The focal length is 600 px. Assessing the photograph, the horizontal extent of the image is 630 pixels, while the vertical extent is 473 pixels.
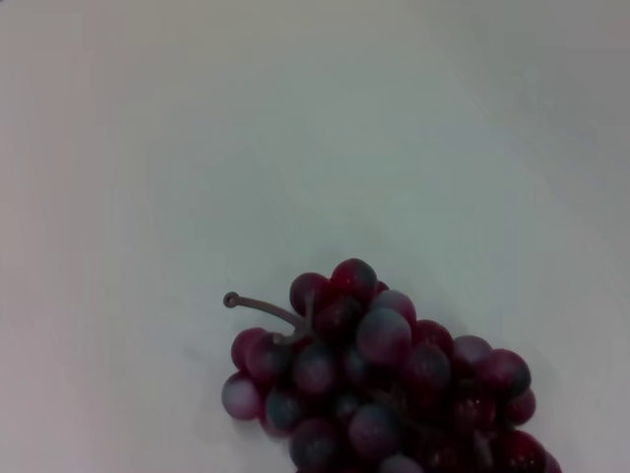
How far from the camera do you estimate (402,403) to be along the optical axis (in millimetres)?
200

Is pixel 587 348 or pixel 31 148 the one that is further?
pixel 31 148

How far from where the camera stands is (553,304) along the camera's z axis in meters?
0.25

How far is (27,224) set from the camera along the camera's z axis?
287 millimetres

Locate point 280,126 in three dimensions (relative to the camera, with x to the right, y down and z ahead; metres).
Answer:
(-0.014, -0.057, 0.304)

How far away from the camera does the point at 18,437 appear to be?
0.24m

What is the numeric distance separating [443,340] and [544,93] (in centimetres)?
15.9

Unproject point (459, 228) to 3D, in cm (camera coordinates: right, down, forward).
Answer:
(6.8, -0.5, 27.2)

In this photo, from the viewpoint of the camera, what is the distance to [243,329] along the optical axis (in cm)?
25.7

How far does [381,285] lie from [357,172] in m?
0.07

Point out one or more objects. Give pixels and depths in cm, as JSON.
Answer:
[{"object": "grape", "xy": [384, 393], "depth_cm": 20.2}]

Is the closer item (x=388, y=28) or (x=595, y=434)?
(x=595, y=434)

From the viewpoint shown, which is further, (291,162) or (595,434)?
(291,162)

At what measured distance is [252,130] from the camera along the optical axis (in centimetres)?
30.4

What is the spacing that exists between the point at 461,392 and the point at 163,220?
15.8 cm

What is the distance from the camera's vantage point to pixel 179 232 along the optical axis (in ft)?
0.92

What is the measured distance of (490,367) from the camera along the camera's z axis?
205 mm

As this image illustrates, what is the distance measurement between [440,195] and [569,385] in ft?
0.32
